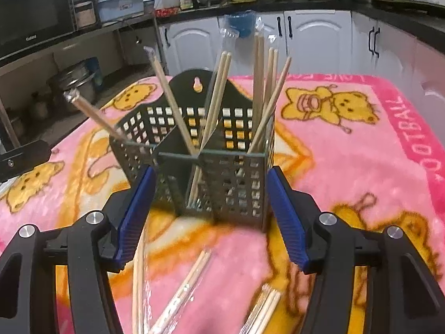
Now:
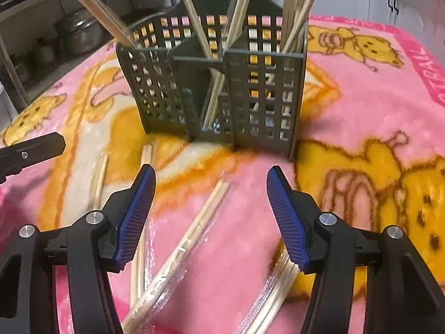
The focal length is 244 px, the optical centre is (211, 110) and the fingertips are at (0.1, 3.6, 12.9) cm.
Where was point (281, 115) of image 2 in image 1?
[252, 198]
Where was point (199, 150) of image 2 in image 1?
[185, 224]
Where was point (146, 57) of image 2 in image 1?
[136, 149]
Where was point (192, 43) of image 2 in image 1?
[175, 134]
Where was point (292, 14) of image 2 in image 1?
[261, 106]
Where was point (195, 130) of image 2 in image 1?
[181, 208]
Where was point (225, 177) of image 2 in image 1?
[207, 248]
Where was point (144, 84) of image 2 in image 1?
[135, 168]
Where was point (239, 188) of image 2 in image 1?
[219, 257]
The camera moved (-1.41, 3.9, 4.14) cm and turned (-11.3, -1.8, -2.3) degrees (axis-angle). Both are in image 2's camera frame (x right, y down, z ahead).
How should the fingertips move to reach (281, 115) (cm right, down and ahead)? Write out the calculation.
In image 1: (252, 198)
Lens distortion: too large to triangulate
Depth by eye ≈ 20.2 cm
Right of the camera ≈ 6.0 cm
Down from the camera ≈ 0.4 cm
Offset = (right, down, depth) - fingertips = (6.0, 0.4, 20.2) - (0.1, 3.6, 12.9) = (5.9, -3.2, 7.3) cm
Between the fingers? no
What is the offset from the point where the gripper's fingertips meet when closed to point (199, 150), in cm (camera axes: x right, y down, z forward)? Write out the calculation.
In image 1: (185, 224)
Lens distortion: too large to triangulate
Depth by eye ≈ 25.0 cm
Right of the camera = (x - centre x) × depth / focal length = (199 - 211) × 25.0 / 244 = -1.2 cm
Down from the camera = (y - centre y) × depth / focal length = (150 - 110) × 25.0 / 244 = 4.1 cm
Offset = (right, down, depth) - fingertips = (-1.2, 4.1, 25.0) - (0.1, 3.6, 12.9) = (-1.3, 0.5, 12.1) cm
Between the fingers? no
